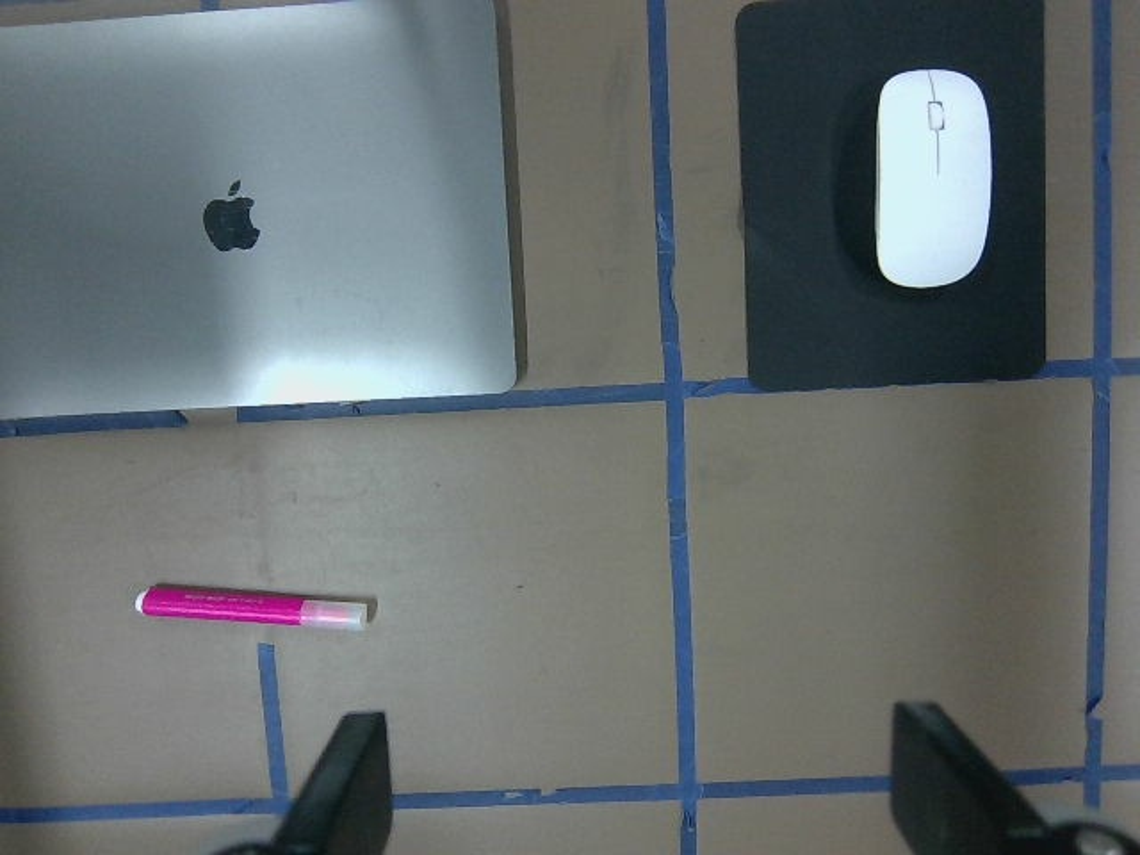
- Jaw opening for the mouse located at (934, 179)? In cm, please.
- 6.0 cm.
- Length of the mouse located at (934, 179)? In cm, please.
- 11.3 cm.
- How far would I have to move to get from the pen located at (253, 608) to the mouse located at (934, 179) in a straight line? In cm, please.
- 44.3 cm.
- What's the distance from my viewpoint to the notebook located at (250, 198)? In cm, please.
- 45.5 cm.
